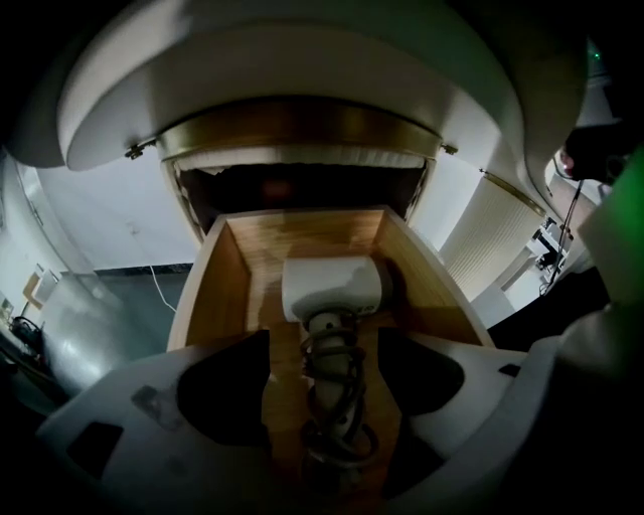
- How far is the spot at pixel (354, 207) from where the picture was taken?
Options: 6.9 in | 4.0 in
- 6.9 in
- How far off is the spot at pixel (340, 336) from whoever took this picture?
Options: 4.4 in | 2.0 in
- 4.4 in
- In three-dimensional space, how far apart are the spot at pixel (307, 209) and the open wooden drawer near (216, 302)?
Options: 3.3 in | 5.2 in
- 5.2 in
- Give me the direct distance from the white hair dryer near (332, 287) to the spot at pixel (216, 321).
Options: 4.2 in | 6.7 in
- 4.2 in
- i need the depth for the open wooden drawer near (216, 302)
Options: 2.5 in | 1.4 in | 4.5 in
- 4.5 in
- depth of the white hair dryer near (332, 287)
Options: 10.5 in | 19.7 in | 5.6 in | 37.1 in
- 5.6 in
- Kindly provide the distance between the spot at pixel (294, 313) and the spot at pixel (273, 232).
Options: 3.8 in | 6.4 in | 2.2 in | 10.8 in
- 3.8 in
